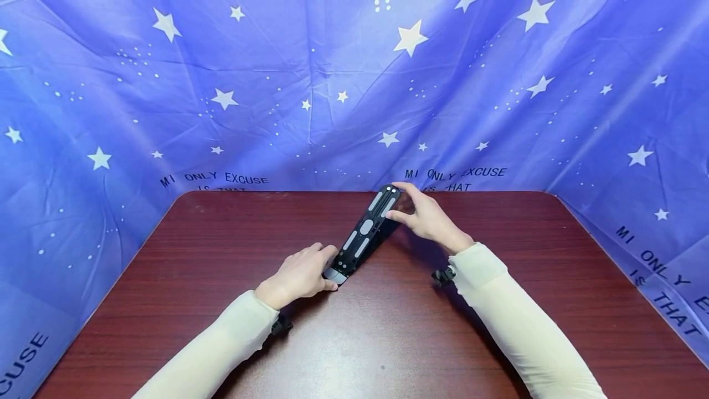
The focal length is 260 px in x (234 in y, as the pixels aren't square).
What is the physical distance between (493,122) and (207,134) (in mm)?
607

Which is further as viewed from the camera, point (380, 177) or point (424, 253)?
point (380, 177)

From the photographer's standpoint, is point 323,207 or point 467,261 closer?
point 467,261

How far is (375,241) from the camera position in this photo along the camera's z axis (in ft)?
1.836

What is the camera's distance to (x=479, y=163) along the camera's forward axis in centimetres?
62.9

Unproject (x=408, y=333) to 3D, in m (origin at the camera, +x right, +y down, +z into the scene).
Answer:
(0.097, 0.250, 0.434)

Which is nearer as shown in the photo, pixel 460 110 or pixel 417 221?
pixel 417 221

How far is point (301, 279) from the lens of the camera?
1.331 feet

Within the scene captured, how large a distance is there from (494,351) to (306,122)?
559mm

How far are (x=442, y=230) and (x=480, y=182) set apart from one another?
33.0cm

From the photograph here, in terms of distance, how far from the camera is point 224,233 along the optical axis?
1.951 ft

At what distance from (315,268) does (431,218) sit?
21.8 centimetres

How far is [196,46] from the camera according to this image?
1.375 feet

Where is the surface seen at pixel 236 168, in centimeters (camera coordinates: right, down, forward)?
(-28.6, -8.4, 63.9)

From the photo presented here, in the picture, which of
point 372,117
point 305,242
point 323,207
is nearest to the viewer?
point 372,117

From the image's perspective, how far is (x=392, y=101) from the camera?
48.6cm

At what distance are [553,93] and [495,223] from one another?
30.9 centimetres

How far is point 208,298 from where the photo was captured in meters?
0.476

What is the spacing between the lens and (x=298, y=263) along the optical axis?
42.8cm

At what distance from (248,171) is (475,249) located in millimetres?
533

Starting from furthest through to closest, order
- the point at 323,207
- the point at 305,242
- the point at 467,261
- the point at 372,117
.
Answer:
the point at 323,207
the point at 305,242
the point at 372,117
the point at 467,261

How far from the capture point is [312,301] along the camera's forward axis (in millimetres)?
472

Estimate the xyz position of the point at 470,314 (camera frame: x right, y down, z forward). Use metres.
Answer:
(0.210, 0.224, 0.455)
